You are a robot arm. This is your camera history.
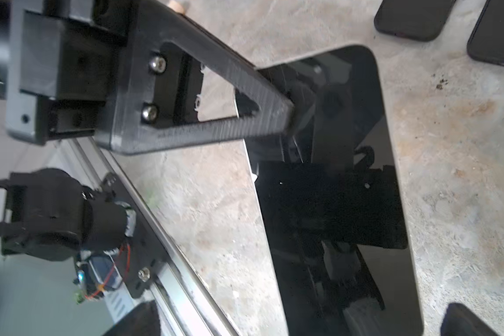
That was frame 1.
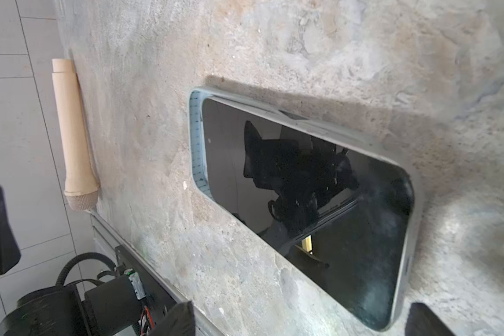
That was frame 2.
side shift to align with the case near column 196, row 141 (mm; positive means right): -69
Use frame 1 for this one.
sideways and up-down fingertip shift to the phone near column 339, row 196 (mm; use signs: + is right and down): 24, -3
